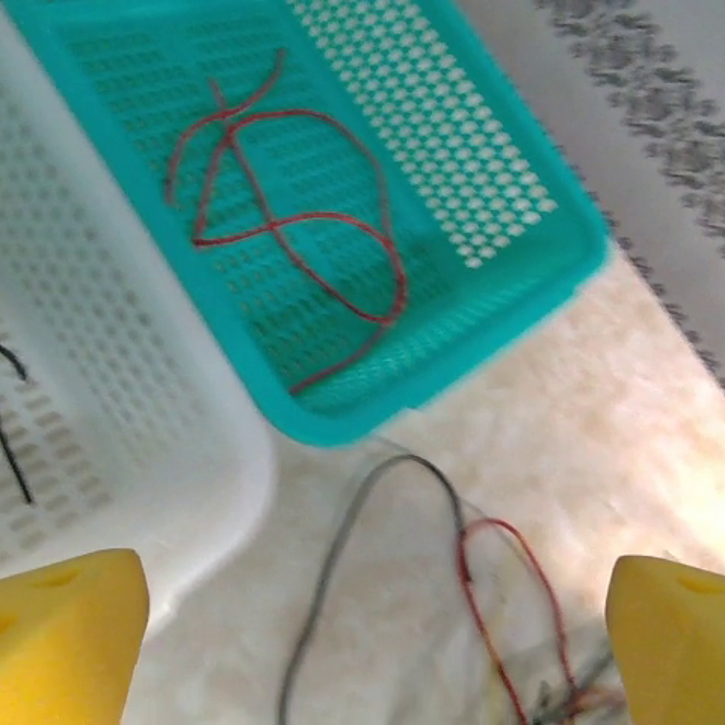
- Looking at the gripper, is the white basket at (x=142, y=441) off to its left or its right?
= left
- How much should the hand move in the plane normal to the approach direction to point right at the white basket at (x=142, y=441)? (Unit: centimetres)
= left by 10.7; down by 7.8
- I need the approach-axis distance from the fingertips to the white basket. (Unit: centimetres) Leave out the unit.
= 15.9
